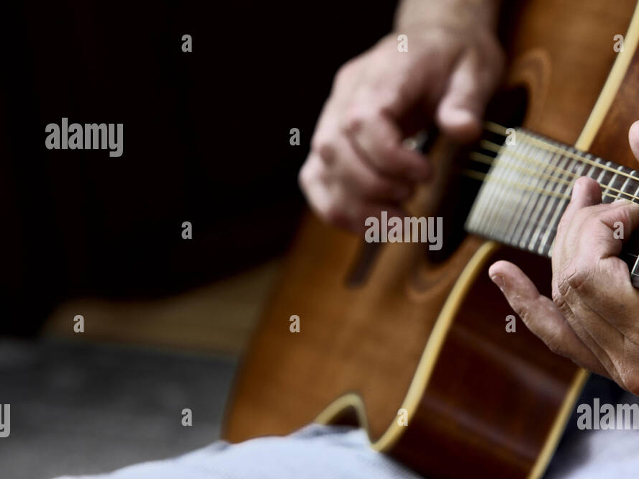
> Give the true size of the guitar soundhole along its longest axis. A rough figure will do.
11 cm
